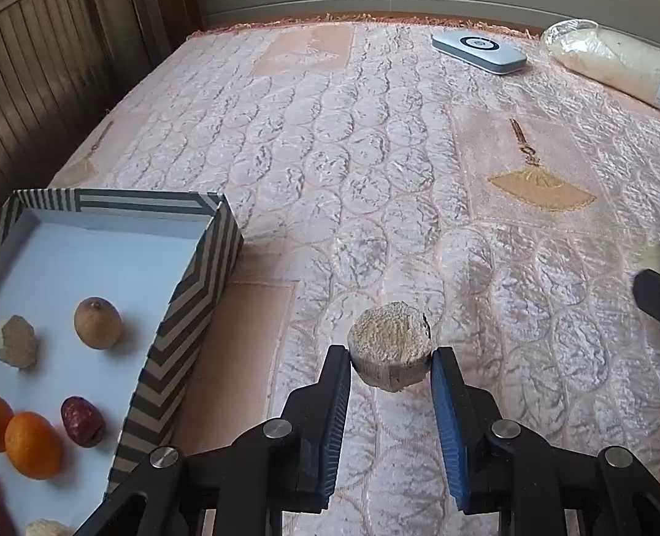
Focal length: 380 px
**The surface at (611, 199) is how far from the surface at (575, 238)? Report lengths in cm. Leave out the unit.**
5.9

**I need to know which of the surface at (520, 343) and the surface at (589, 175) is farther from the camera.**
surface at (589, 175)

**Would the surface at (376, 55) be more than 19 centimeters from the camera in this shot? Answer yes or no.**
Yes

**Taking depth into account, what's the distance between the surface at (354, 378) and the surface at (376, 55)? Report lengths in cm. Leave out the unit.**
33.0

